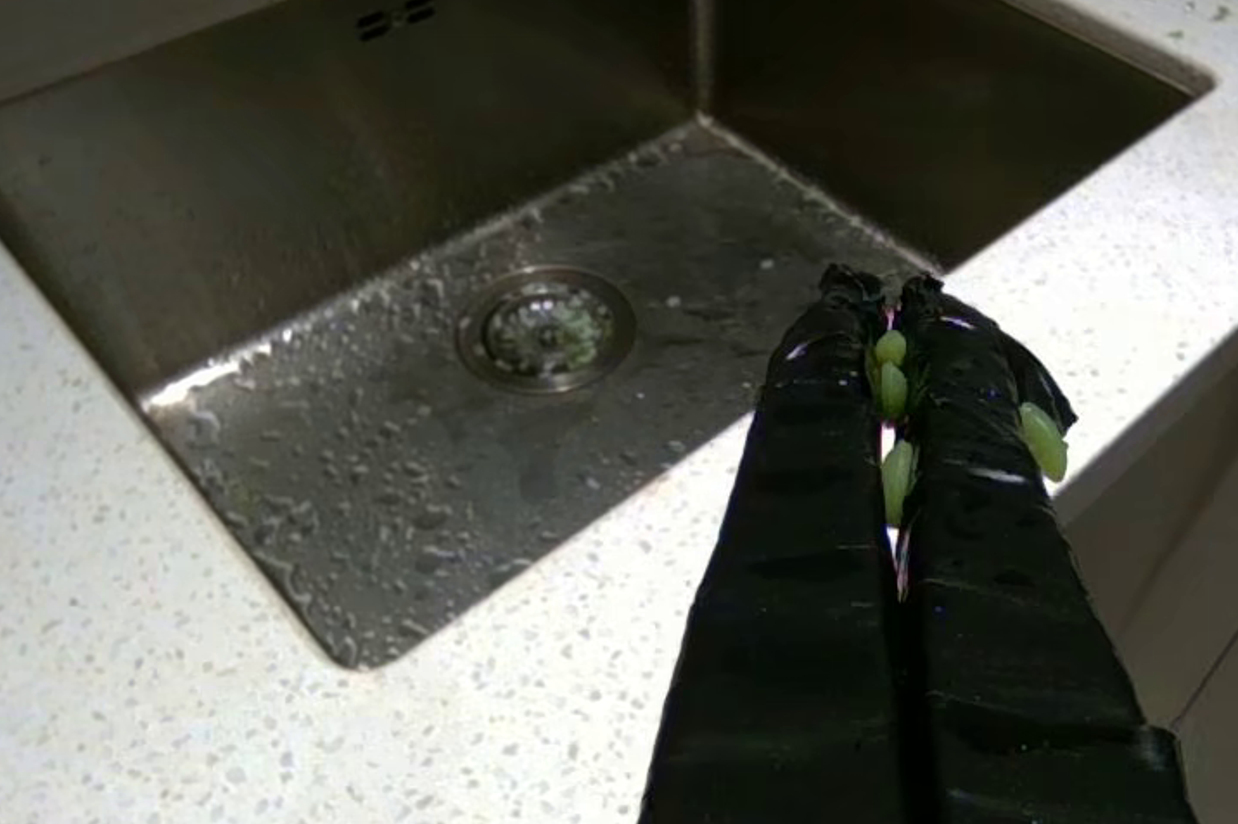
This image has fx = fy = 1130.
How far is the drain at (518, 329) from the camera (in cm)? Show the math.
Physical size ≈ 11.3 cm
Edge pixels: (457, 329), (633, 329)
Size in pixels = 633 − 457 = 176 px
Depth = focal length × physical size ÷ size in pixels = 1130 × 11.3 ÷ 176 = 72.6 cm
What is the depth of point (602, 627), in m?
0.342
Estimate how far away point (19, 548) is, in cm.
35.7
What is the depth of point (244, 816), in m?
0.298
